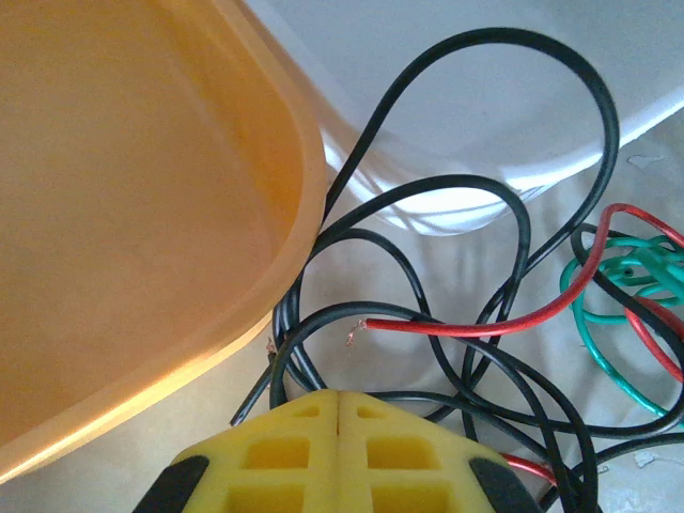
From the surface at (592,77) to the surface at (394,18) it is 5.6 in.
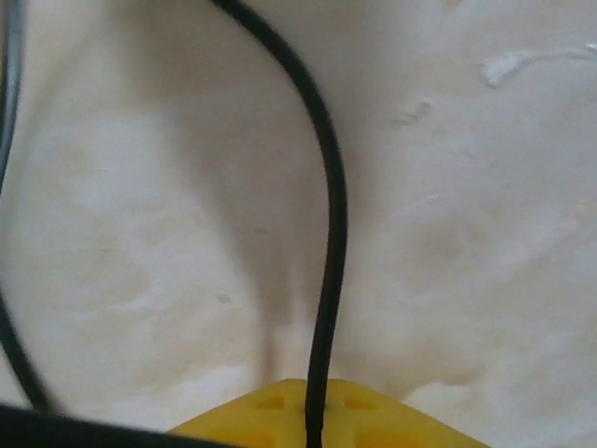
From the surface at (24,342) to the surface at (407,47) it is 3.9 in.
